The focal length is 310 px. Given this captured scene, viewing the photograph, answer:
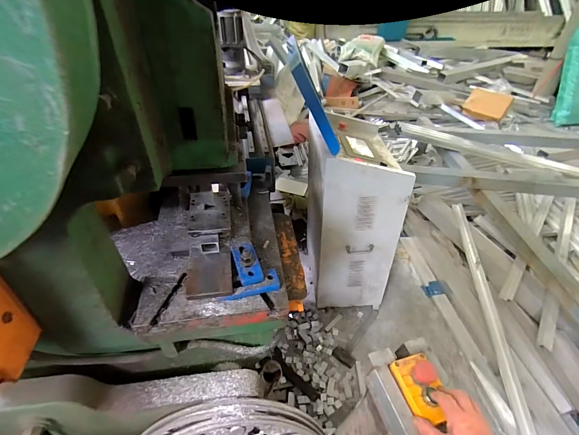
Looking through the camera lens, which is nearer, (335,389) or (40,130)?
(40,130)

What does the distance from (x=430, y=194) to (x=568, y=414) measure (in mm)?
1290

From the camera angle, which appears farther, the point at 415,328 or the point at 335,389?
the point at 415,328

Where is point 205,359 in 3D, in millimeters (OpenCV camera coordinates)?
(-226, 382, 838)

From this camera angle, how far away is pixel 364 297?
58.39 inches

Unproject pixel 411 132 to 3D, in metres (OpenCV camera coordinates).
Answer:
(0.988, -0.688, 2.523)

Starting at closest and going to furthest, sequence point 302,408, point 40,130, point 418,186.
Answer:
point 40,130
point 302,408
point 418,186

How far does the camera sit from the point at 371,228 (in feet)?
4.028

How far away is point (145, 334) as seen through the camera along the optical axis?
0.652m

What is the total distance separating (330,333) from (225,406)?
796 millimetres

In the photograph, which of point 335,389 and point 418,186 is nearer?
point 335,389

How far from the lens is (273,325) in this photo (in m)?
0.719

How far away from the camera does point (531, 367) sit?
129.5 cm

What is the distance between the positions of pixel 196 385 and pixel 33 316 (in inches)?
15.60

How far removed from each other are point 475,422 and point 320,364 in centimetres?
98.5

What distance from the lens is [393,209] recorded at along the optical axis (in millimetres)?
1164

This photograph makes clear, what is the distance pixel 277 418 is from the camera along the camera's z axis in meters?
0.781

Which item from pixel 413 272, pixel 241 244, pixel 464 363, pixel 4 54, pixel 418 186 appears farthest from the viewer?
pixel 418 186

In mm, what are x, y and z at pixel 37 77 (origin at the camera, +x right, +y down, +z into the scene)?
(-195, -108, 239)

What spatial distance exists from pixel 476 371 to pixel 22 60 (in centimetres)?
169.8

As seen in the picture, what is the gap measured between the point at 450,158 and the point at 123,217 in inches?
77.08

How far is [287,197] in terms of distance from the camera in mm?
1714

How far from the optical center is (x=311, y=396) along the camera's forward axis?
1.259 metres
